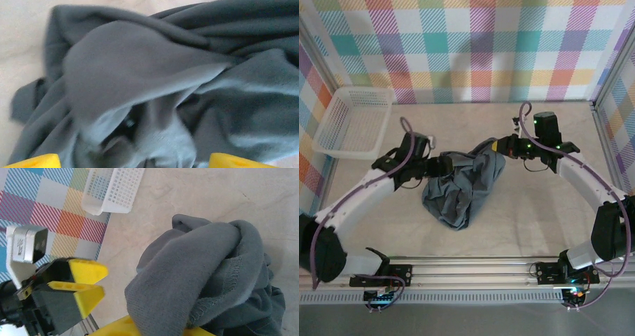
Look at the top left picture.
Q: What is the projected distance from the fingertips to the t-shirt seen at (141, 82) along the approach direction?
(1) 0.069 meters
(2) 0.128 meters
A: (1) 0.069 meters
